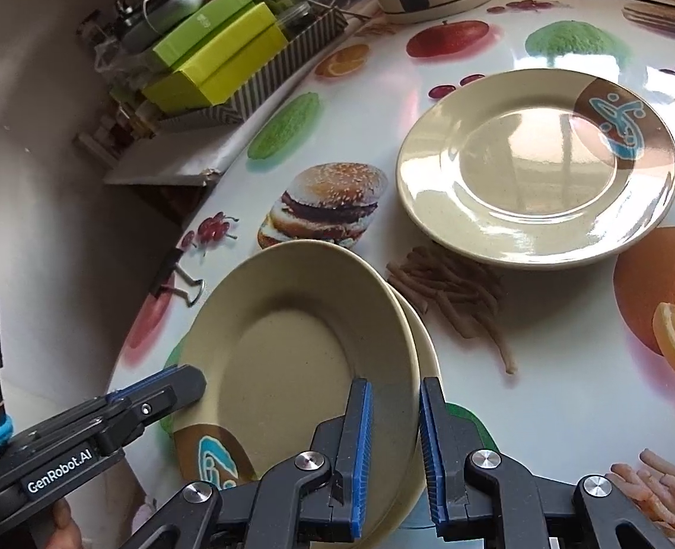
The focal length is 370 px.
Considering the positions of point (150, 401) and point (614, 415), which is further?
point (150, 401)

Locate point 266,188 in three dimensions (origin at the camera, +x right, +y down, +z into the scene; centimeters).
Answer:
(-5.9, -7.0, 28.9)

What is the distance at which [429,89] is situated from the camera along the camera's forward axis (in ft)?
0.817

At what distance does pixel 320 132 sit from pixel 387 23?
0.222 metres

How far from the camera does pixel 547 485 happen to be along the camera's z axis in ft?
0.205

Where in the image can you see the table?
(568, 365)

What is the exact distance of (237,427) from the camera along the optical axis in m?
0.165

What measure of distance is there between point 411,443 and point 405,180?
0.424 ft

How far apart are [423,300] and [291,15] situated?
47.1 centimetres

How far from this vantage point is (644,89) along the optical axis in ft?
0.495

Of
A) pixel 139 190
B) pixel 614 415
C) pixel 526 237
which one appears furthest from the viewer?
pixel 139 190

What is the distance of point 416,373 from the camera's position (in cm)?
11.3

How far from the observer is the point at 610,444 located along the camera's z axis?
93 mm

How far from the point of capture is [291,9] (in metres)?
0.433

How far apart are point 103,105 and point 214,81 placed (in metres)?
0.640

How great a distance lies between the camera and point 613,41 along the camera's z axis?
184 millimetres

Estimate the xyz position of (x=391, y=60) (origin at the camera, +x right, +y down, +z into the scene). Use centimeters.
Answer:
(4.5, -20.7, 30.5)

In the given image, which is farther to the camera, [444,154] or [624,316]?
[444,154]
